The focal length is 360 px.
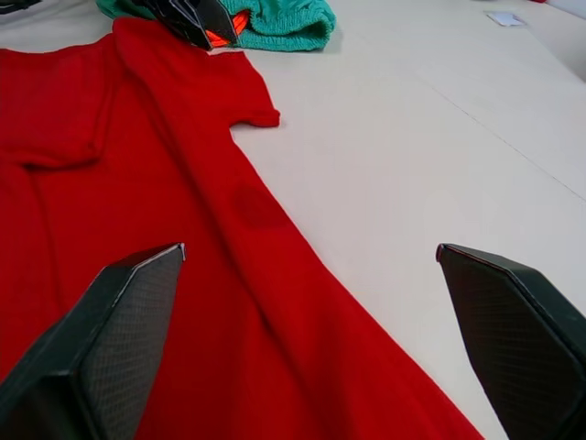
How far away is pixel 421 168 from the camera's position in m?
0.268

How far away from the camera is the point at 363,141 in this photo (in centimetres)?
28.3

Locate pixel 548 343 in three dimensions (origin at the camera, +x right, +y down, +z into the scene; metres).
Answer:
(0.044, 0.022, 0.061)

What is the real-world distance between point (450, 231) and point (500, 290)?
0.166 meters

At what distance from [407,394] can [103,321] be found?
13.7 cm

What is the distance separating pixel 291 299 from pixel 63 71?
24.6 cm

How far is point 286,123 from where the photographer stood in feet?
0.957

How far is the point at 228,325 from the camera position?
0.169 metres

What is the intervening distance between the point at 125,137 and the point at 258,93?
116 mm

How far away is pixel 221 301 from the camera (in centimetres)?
17.8

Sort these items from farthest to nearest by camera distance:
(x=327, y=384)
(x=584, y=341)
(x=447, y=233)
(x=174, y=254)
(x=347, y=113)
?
(x=347, y=113) > (x=447, y=233) > (x=327, y=384) > (x=174, y=254) > (x=584, y=341)

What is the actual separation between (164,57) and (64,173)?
0.137 m

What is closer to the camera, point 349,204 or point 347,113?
point 349,204

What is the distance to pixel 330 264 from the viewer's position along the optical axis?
0.205 m

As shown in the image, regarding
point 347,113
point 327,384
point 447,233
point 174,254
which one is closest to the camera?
point 174,254

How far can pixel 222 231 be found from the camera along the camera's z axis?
196mm

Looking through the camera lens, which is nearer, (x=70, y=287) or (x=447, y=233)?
(x=70, y=287)

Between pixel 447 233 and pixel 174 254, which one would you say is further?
pixel 447 233

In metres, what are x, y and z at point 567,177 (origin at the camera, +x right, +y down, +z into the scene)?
(0.216, -0.031, 0.278)

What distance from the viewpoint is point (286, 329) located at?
0.544ft

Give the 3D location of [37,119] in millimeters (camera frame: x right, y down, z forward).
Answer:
(-170, -65, 236)

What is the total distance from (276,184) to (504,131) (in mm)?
217

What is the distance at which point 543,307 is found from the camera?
0.209 feet
